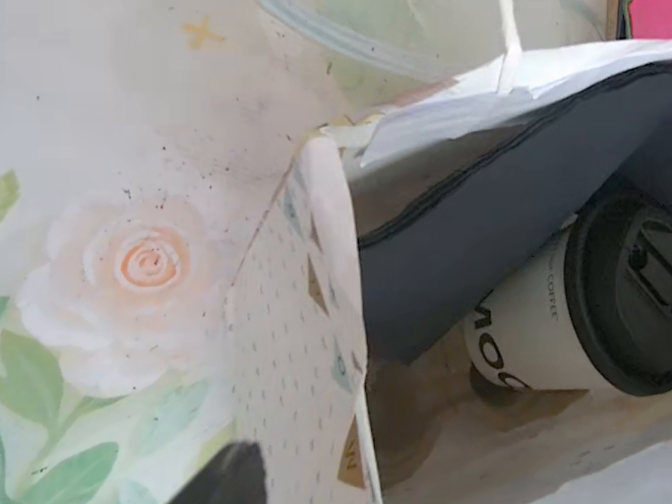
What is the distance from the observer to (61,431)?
0.401m

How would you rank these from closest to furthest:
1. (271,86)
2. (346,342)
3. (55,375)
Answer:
1. (346,342)
2. (55,375)
3. (271,86)

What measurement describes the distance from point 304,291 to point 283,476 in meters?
0.063

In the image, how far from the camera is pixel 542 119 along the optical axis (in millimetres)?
222

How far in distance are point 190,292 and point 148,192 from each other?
57mm

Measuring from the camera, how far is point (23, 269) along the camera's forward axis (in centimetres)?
41.0

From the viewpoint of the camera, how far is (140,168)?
16.89 inches

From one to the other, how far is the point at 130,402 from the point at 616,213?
0.259 m

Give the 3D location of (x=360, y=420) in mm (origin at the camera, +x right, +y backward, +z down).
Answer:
(8, -177, 36)

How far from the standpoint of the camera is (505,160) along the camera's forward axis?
0.764 ft

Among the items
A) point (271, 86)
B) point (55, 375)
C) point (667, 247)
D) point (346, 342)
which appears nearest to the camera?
point (346, 342)

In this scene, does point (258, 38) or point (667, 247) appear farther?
point (258, 38)

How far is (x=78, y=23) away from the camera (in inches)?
17.25

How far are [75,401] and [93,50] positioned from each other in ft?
0.585

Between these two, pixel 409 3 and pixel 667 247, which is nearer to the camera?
pixel 667 247

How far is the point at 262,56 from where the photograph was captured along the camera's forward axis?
0.454 m

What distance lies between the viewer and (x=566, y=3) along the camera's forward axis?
510mm

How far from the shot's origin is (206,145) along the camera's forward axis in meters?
0.437

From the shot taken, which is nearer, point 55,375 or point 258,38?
point 55,375

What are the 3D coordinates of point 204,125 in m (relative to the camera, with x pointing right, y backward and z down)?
(-0.073, -0.440, -0.073)

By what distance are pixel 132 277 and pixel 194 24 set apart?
0.146 metres

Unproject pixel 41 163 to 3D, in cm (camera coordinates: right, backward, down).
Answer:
(-14.9, -42.2, -4.9)

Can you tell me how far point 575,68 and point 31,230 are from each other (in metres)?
0.309
